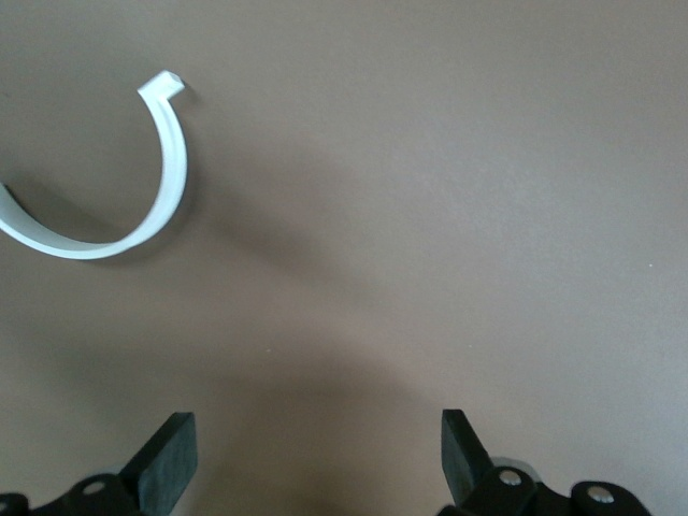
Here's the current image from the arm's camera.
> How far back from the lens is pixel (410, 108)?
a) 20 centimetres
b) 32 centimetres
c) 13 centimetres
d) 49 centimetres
b) 32 centimetres
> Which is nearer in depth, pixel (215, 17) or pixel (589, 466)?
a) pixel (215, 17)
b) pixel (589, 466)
a) pixel (215, 17)
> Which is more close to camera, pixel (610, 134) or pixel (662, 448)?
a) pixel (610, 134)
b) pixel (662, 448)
a) pixel (610, 134)
